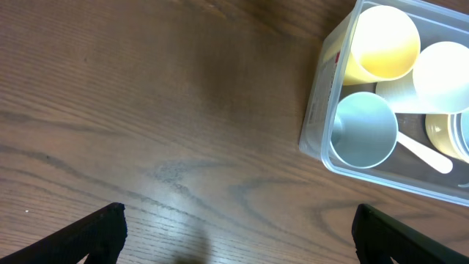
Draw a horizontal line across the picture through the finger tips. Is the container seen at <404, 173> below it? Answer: No
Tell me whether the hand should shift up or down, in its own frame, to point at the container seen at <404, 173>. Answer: Down
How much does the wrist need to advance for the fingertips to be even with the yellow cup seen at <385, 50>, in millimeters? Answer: About 209 mm
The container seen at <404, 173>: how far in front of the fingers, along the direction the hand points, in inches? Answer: About 8.1 in
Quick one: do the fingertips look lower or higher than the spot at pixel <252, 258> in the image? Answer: Higher
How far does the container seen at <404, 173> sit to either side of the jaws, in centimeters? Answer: Right: 24.0 cm
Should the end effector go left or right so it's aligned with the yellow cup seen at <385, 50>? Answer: Right
